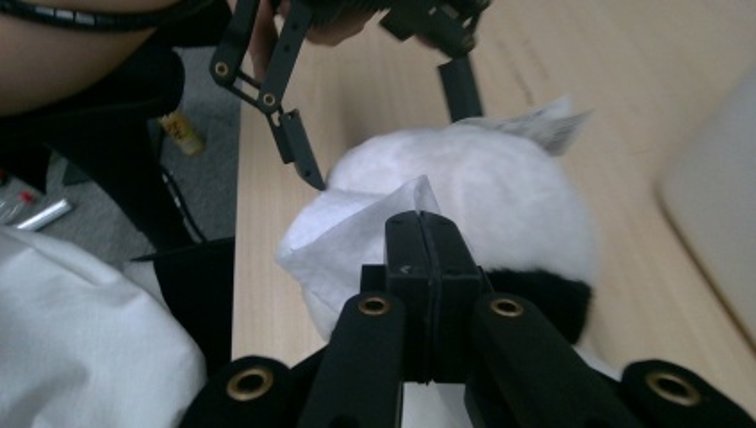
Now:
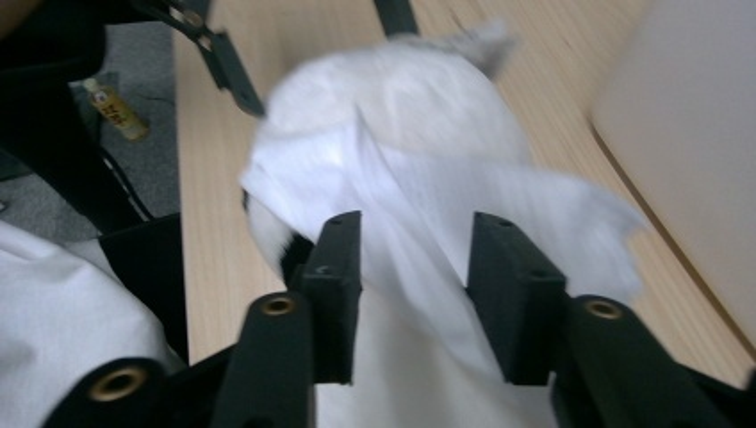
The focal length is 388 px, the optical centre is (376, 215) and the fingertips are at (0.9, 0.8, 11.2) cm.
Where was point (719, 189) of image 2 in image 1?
out of view
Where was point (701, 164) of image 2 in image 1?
out of view
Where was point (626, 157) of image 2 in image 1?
[698, 238]
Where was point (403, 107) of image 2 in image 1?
[471, 201]
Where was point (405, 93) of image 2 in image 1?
[473, 185]
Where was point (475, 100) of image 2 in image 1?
[543, 192]
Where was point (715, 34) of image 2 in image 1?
out of view
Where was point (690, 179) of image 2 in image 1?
out of view
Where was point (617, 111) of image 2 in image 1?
[692, 190]
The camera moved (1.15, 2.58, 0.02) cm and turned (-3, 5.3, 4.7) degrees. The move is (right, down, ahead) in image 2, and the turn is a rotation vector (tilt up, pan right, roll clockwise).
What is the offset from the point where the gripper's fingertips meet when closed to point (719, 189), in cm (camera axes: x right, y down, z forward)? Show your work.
Match in image 1: out of view, so can't triangulate
Depth by eye ~ 20.3 cm
Right of the camera ~ 18.1 cm
Down from the camera ~ -1.3 cm
Offset = (right, down, depth) - fingertips = (18.1, -1.3, 20.3) - (0.9, 0.8, 11.2) = (17.2, -2.1, 9.1) cm
Is that point where the fingertips would close? no
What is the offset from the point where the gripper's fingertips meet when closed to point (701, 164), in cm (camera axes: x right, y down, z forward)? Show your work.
Match in image 1: out of view, so can't triangulate
Depth by eye ~ 20.8 cm
Right of the camera ~ 17.6 cm
Down from the camera ~ -2.7 cm
Offset = (right, down, depth) - fingertips = (17.6, -2.7, 20.8) - (0.9, 0.8, 11.2) = (16.7, -3.5, 9.6) cm
Is that point where the fingertips would close? no
